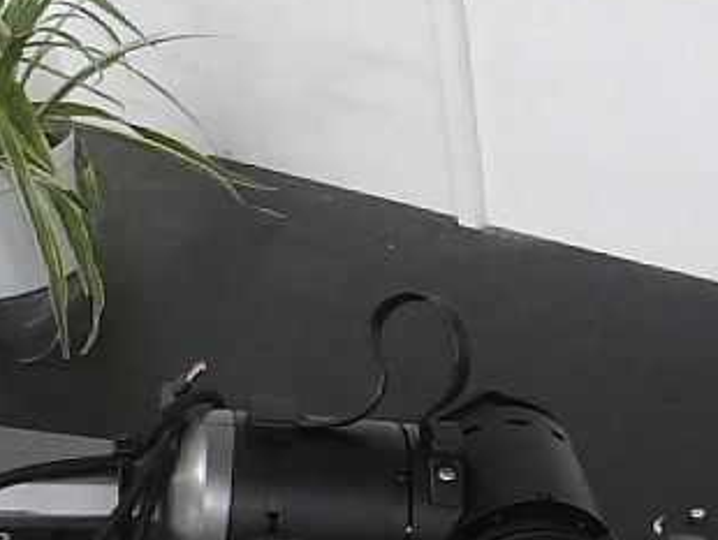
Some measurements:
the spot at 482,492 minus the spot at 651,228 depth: -0.69 metres
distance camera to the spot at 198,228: 1.24 metres
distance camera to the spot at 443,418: 0.35 metres
